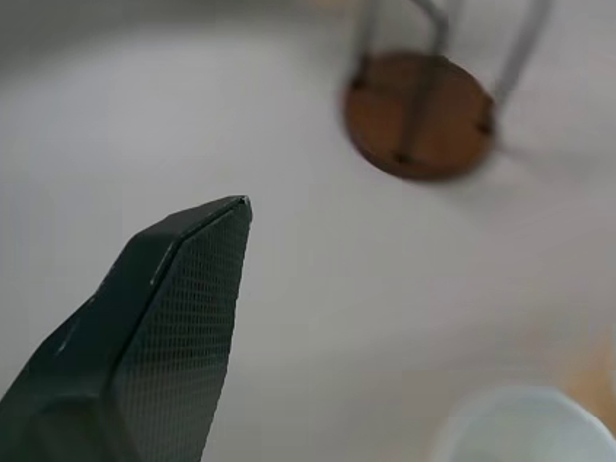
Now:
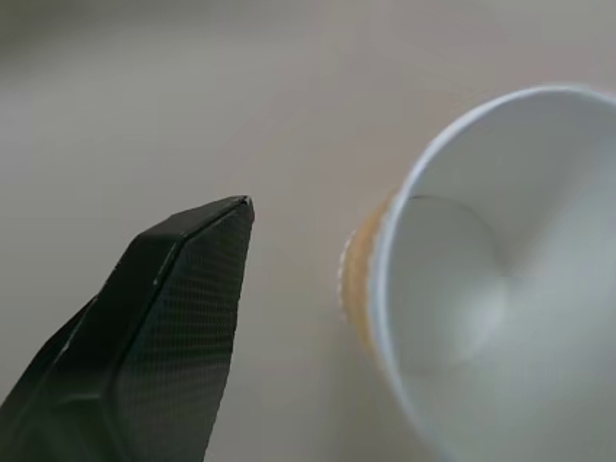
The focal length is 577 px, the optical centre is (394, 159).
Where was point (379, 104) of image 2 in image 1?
[554, 291]
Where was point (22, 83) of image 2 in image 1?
[374, 305]
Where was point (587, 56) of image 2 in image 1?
out of view
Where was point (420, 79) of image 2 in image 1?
[572, 274]
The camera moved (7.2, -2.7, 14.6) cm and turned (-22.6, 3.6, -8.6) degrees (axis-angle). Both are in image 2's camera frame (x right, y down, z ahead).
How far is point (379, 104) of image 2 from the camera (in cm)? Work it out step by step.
In image 1: (554, 291)
Lens distortion: small
Corrected for the turn = (554, 291) rotated by (22.6, -3.6, 8.6) degrees = (509, 80)
Shift in x = 509 - 379 = 130 px
Pixels from centre = 509 - 394 = 115 px
Depth = (focal length * move right - pixels from centre * move ahead) / shift = (577 * 7.2 - 115 * 14.6) / 130 = (4154.4 - 1679) / 130 = 2475.4 / 130 = 19.0 cm
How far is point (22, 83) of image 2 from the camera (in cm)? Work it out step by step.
In image 1: (374, 305)
Lens distortion: small
Corrected for the turn = (374, 305) rotated by (22.6, -3.6, 8.6) degrees = (334, 67)
Shift in x = 334 - 22 = 312 px
Pixels from centre = 334 - 394 = -60 px
Depth = (focal length * move right - pixels from centre * move ahead) / shift = (577 * 7.2 - (-60) * 14.6) / 312 = (4154.4 - (-876)) / 312 = 5030.4 / 312 = 16.1 cm
